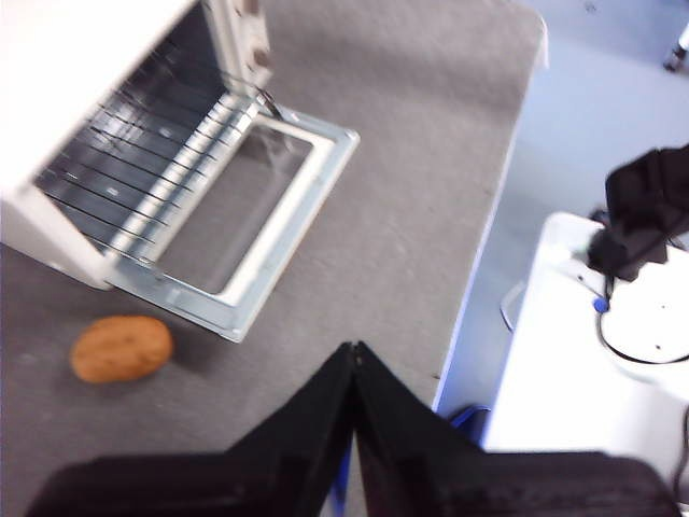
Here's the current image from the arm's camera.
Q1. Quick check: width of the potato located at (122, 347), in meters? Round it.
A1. 0.07 m

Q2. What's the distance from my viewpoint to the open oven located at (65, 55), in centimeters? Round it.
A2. 43 cm

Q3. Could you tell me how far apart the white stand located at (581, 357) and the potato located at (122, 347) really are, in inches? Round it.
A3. 19 in

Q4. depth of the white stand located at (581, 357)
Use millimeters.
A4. 525 mm

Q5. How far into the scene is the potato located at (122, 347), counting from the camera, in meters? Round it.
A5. 0.48 m

